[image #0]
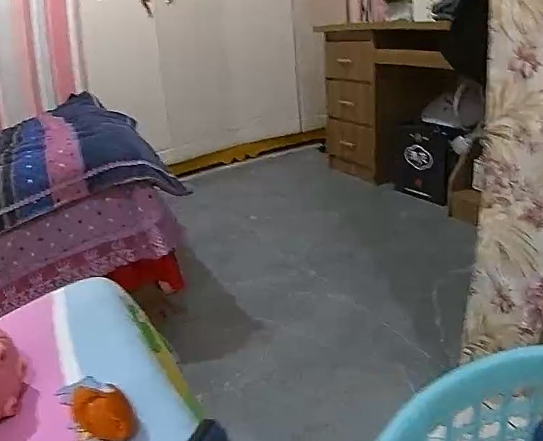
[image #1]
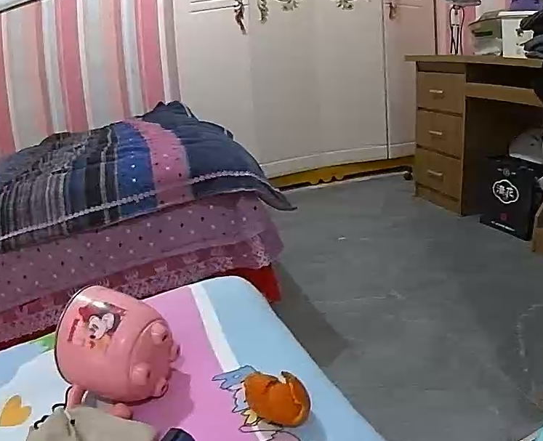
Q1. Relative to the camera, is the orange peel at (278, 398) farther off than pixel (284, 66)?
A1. no

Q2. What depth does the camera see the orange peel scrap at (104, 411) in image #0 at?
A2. about 0.23 m

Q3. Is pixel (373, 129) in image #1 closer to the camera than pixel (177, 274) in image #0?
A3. no

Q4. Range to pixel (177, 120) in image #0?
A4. about 2.40 m

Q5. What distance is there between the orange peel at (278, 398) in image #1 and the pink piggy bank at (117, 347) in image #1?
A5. about 0.11 m

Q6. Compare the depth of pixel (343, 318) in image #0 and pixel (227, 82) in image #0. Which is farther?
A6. pixel (227, 82) in image #0

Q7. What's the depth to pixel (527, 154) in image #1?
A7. about 1.67 m

